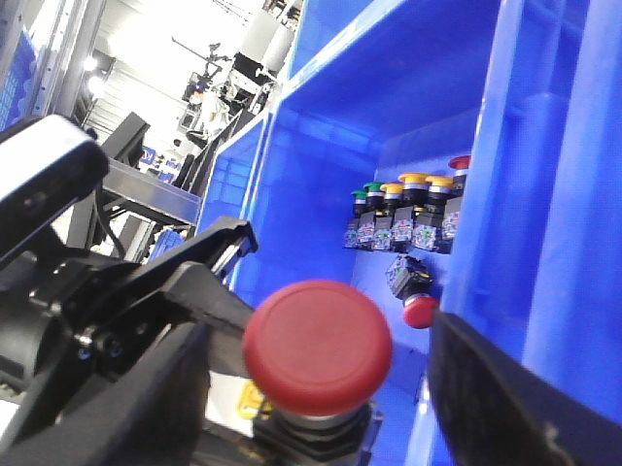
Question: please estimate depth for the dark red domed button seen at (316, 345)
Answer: Depth: 11.9 centimeters.

